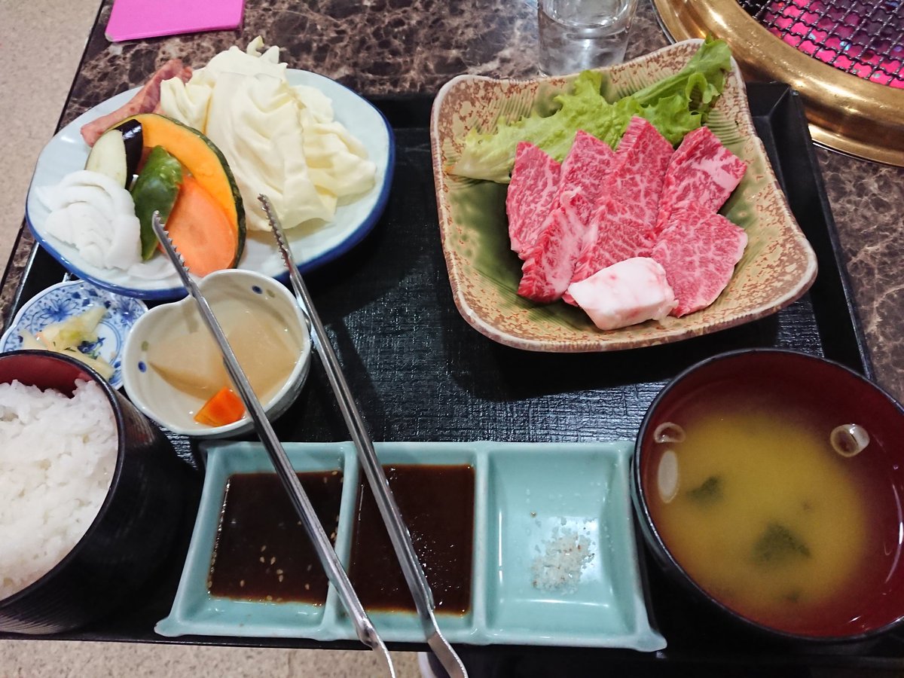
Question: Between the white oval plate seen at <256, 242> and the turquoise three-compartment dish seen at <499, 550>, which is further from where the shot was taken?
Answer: The white oval plate sits farther back.

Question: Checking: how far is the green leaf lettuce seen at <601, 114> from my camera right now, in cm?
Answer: 49.3 centimeters from the camera.

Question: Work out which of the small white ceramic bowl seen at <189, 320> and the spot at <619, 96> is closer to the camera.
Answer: The small white ceramic bowl seen at <189, 320> is closest.

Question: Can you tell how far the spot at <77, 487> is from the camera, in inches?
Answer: 14.2 inches from the camera.

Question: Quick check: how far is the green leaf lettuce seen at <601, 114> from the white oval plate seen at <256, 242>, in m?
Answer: Estimated: 0.214 meters.

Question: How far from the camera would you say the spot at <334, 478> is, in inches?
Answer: Close to 16.1 inches.

